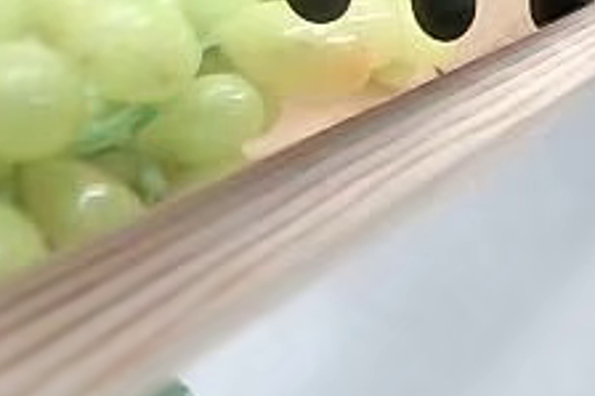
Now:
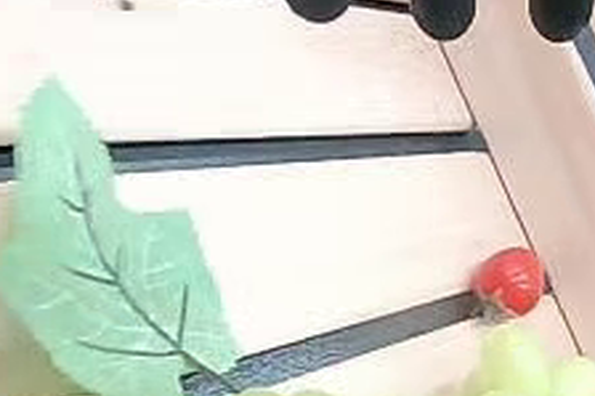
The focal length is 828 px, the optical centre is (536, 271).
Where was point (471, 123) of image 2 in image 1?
out of view
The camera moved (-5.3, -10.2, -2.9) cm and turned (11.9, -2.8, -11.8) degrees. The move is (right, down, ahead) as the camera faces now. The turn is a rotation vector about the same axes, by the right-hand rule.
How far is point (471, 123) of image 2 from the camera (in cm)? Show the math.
Match in image 1: out of view, so can't triangulate
Estimated depth ≈ 38.1 cm
